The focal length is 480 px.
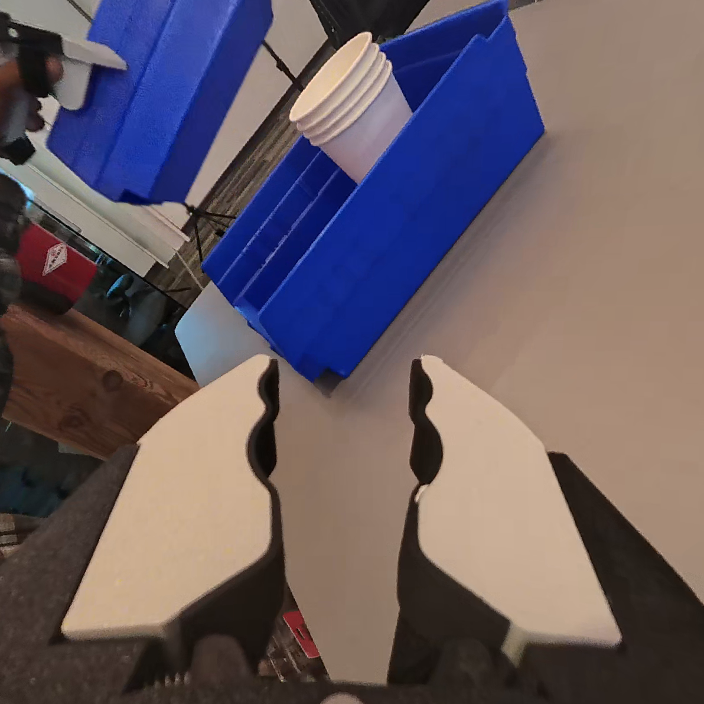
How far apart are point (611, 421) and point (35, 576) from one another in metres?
0.24

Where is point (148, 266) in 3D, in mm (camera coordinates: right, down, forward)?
(-2028, -798, 4801)

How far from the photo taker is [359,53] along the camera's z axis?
406mm

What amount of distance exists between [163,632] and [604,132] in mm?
416

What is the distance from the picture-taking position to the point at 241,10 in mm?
493

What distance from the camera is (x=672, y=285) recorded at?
10.11 inches

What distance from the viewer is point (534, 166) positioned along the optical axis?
1.300 ft

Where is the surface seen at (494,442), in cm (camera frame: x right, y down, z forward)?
(2.8, 1.9, 9.4)

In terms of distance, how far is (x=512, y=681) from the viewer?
0.200 feet

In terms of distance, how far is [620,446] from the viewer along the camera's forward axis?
0.23m

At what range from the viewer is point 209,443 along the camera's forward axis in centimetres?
9.1

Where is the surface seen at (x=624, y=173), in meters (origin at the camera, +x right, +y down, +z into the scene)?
(0.177, -0.112, 0.327)

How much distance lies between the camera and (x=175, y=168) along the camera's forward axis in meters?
0.54

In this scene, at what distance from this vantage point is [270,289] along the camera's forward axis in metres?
0.54

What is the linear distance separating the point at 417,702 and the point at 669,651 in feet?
0.11
